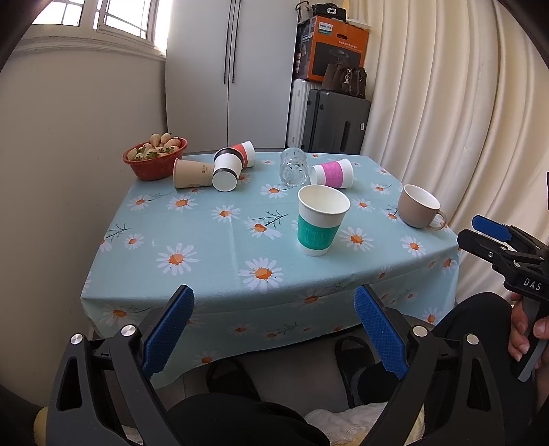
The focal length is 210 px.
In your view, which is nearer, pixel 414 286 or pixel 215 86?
pixel 414 286

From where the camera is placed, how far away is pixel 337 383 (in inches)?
19.28

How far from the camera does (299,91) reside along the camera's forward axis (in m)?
1.383

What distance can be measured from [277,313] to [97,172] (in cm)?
81.4

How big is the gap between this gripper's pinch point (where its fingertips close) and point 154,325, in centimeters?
7.8

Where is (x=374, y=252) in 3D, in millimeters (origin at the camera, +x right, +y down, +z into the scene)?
(173, 40, 341)

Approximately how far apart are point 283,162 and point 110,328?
48.9cm

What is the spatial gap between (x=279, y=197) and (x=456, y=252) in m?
0.473

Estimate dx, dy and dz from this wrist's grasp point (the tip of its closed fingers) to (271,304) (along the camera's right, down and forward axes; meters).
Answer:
(-0.006, 0.072, 0.158)

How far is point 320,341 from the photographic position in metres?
0.603

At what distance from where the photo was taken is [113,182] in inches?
28.22

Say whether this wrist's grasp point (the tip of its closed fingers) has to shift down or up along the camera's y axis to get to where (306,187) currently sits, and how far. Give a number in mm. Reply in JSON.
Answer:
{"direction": "up", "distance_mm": 96}

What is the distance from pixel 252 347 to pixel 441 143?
1.173 m

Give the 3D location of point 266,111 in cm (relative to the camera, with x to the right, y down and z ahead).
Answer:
(-7.4, -96.2, 154.3)

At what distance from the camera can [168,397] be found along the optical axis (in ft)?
1.322

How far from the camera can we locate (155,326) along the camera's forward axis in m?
0.070

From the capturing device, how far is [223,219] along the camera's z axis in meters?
0.376

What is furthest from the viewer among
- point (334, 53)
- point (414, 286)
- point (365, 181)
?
point (334, 53)

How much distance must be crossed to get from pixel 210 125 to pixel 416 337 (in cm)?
179.8

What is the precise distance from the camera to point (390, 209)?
18.11 inches

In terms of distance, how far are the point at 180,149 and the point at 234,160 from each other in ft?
0.479

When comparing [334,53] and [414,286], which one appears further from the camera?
[334,53]

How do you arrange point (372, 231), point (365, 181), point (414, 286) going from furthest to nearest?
1. point (365, 181)
2. point (414, 286)
3. point (372, 231)

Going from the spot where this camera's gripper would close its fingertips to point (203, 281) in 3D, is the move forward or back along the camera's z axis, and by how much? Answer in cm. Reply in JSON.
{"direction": "forward", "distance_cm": 13.9}

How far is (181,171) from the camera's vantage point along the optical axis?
40.7 centimetres

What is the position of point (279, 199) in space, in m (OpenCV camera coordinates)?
(0.008, -0.064, 0.443)
